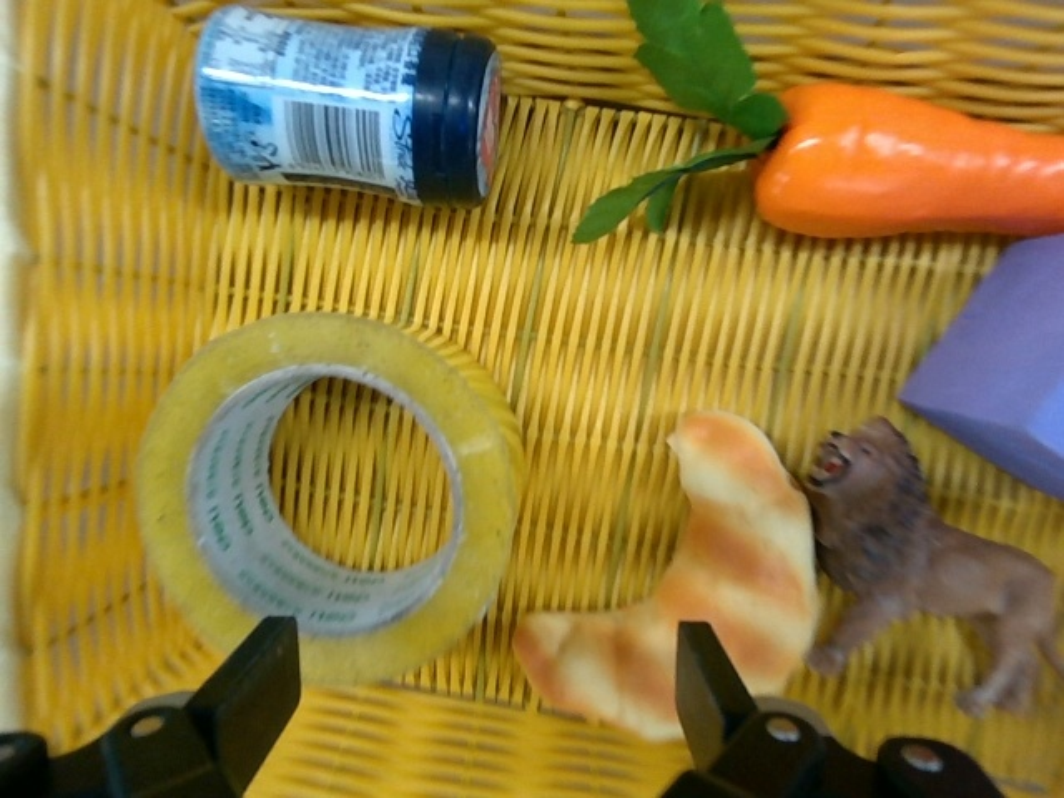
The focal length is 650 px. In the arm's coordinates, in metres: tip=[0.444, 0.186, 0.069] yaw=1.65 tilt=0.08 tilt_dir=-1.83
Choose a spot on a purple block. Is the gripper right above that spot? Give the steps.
Purple block: pixel (988, 383)
Going straight down, the gripper lands at: (519, 547)
Offset right in the picture ≈ 0.135 m
Offset up in the picture ≈ 0.062 m
Picture right, in the arm's axes = (cos(yaw), sin(yaw)) = (cos(1.65), sin(1.65)) = (-0.079, 0.997)
Picture up, in the arm's axes = (-sin(yaw), cos(yaw)) = (-0.997, -0.079)
Move = offset right * picture right + offset up * picture up = 0.135 * (-0.079, 0.997) + 0.062 * (-0.997, -0.079) = (-0.072, 0.130) m
New position = tip + move = (0.444, 0.186) + (-0.072, 0.130) = (0.372, 0.316) m
Length of the move = sqrt((-0.072)^2 + 0.130^2) = 0.149 m
Lined up (within 0.02 m)? 0.149 >= 0.02, so no
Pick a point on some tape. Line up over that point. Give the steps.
Tape: pixel (230, 561)
Going straight down, the gripper lands at: (519, 547)
Offset right in the picture ≈ -0.086 m
Offset up in the picture ≈ 0.008 m (measured parallel to the ground, though from here the point appears below the landing spot)
Picture right, in the arm's axes = (cos(yaw), sin(yaw)) = (cos(1.65), sin(1.65)) = (-0.079, 0.997)
Picture up, in the arm's axes = (-sin(yaw), cos(yaw)) = (-0.997, -0.079)
Move = offset right * picture right + offset up * picture up = -0.086 * (-0.079, 0.997) + 0.008 * (-0.997, -0.079) = (-0.001, -0.086) m
New position = tip + move = (0.444, 0.186) + (-0.001, -0.086) = (0.443, 0.100) m
Length of the move = sqrt((-0.001)^2 + (-0.086)^2) = 0.086 m
Already lined up (within 0.02 m)? 0.086 >= 0.02, so no
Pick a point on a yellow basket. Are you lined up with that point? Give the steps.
Yellow basket: pixel (725, 311)
Going straight down, the gripper lands at: (519, 547)
Offset right in the picture ≈ 0.072 m
Offset up in the picture ≈ 0.085 m
Picture right, in the arm's axes = (cos(yaw), sin(yaw)) = (cos(1.65), sin(1.65)) = (-0.079, 0.997)
Picture up, in the arm's axes = (-sin(yaw), cos(yaw)) = (-0.997, -0.079)
Move = offset right * picture right + offset up * picture up = 0.072 * (-0.079, 0.997) + 0.085 * (-0.997, -0.079) = (-0.090, 0.065) m
New position = tip + move = (0.444, 0.186) + (-0.090, 0.065) = (0.354, 0.251) m
Length of the move = sqrt((-0.090)^2 + 0.065^2) = 0.111 m
Lined up (within 0.02 m)? 0.111 >= 0.02, so no
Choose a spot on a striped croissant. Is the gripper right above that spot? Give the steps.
Striped croissant: pixel (740, 574)
Going straight down, the gripper lands at: (519, 547)
Offset right in the picture ≈ 0.071 m
Offset up in the picture ≈ 0.003 m
Picture right, in the arm's axes = (cos(yaw), sin(yaw)) = (cos(1.65), sin(1.65)) = (-0.079, 0.997)
Picture up, in the arm's axes = (-sin(yaw), cos(yaw)) = (-0.997, -0.079)
Move = offset right * picture right + offset up * picture up = 0.071 * (-0.079, 0.997) + 0.003 * (-0.997, -0.079) = (-0.009, 0.071) m
New position = tip + move = (0.444, 0.186) + (-0.009, 0.071) = (0.435, 0.257) m
Length of the move = sqrt((-0.009)^2 + 0.071^2) = 0.072 m
Lined up (within 0.02 m)? 0.072 >= 0.02, so no
